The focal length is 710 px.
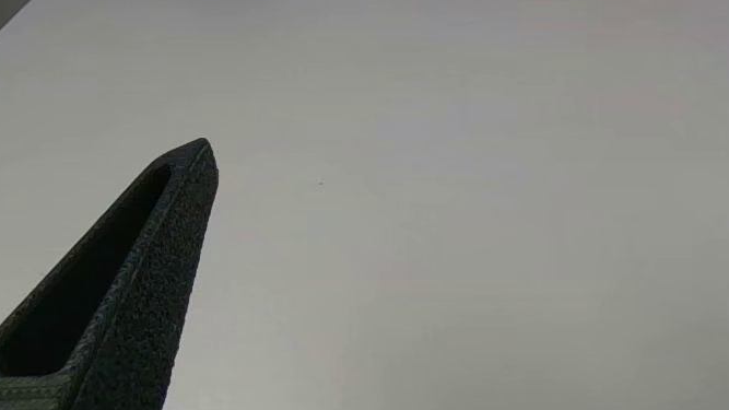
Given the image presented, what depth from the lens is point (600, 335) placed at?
25.3 cm

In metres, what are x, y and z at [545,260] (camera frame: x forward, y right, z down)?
(0.281, 0.074, 0.023)

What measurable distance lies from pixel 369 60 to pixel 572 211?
0.524ft

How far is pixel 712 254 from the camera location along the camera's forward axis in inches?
10.88

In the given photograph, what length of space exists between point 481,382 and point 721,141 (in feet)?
0.60

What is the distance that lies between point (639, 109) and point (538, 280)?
0.13 m

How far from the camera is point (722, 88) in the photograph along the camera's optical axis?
360 mm

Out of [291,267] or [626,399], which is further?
[291,267]

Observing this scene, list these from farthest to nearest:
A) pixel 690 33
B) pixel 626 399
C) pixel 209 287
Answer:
pixel 690 33
pixel 209 287
pixel 626 399

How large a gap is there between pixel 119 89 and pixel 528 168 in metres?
0.23

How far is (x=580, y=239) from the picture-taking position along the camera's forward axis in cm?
28.8

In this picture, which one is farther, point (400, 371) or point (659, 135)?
point (659, 135)

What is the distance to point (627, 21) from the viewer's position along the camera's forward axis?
418mm

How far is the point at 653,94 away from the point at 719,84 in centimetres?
4.0

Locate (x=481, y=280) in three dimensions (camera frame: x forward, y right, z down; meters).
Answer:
(0.277, 0.047, 0.030)

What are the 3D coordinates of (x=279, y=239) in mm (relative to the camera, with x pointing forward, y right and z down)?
(303, -35, 14)

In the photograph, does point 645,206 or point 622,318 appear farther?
point 645,206

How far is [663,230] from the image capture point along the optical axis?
0.29 metres

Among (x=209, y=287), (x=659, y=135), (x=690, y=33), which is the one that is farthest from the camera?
(x=690, y=33)

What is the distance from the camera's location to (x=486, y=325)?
10.30 inches

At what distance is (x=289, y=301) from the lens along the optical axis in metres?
0.28

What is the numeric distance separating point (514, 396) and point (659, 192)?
12.6 cm

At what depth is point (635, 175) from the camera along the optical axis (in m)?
0.32
